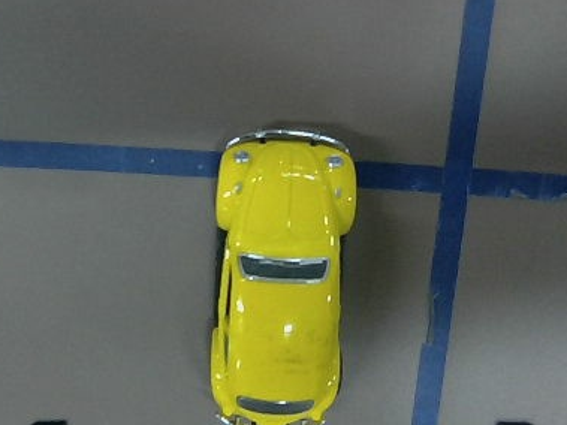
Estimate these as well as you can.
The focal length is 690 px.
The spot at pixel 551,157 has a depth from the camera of 24.1 cm.
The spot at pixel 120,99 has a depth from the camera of 22.5 cm.
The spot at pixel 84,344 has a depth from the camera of 24.5 cm.
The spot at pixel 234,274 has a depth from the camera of 20.9 cm.
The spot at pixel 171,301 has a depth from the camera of 24.4 cm.
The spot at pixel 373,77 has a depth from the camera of 23.0 cm.
